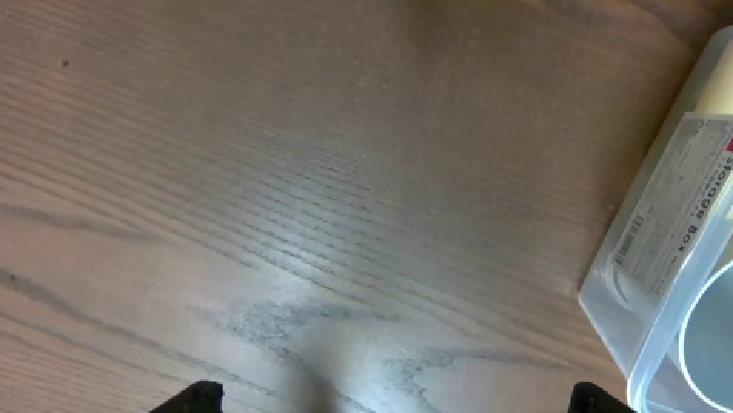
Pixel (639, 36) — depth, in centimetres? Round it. about 25 centimetres
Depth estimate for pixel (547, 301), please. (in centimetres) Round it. about 28 centimetres
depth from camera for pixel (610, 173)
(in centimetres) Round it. about 26 centimetres
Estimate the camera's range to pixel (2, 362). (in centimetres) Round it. about 31 centimetres
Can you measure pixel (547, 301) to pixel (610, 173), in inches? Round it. about 3 inches
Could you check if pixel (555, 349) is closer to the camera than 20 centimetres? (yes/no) no
